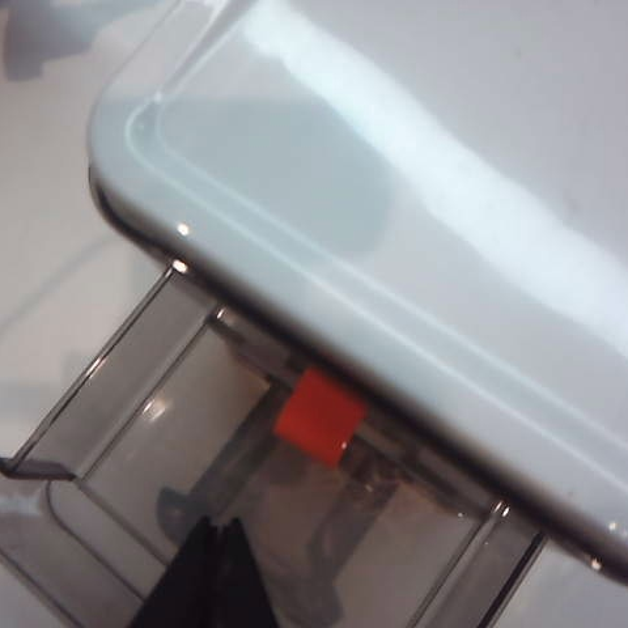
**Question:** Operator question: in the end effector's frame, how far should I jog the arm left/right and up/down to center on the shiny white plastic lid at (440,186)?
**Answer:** 3.9 centimeters to the right / 4.3 centimeters up

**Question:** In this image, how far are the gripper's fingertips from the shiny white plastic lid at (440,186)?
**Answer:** 7.4 centimeters

